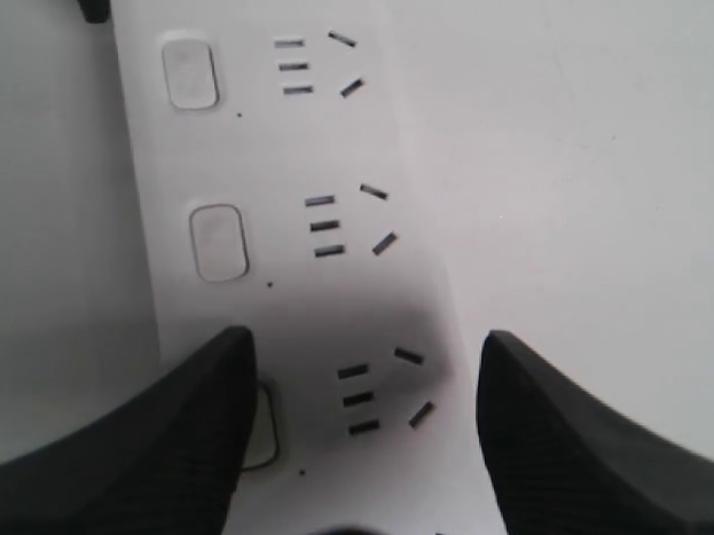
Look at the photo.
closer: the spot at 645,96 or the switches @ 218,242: switches @ 218,242
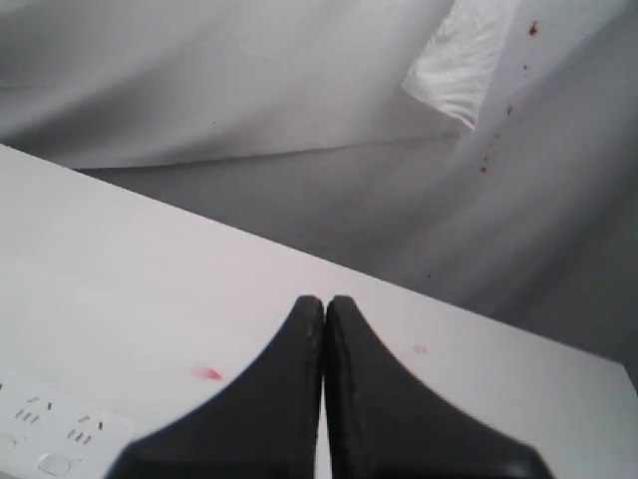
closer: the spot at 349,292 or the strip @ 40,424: strip @ 40,424
